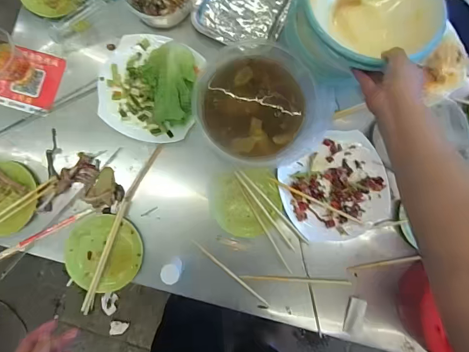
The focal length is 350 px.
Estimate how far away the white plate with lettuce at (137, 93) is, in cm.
72.2
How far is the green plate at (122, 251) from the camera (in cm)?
70.8
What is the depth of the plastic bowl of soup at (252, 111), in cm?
70.4
